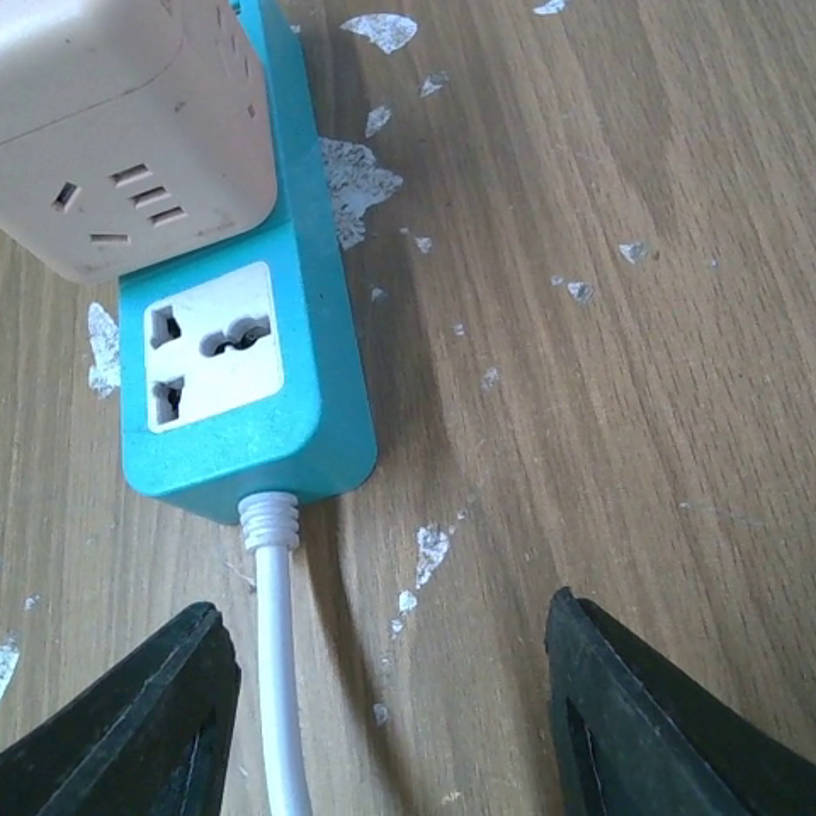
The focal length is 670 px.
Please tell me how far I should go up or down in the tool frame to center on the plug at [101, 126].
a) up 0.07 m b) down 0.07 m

a

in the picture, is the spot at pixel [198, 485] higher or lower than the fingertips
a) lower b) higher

b

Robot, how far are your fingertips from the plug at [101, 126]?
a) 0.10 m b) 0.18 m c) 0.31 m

a

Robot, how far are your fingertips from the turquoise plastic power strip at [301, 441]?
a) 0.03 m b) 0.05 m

b

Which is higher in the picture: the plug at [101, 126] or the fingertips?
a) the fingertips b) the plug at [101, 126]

b

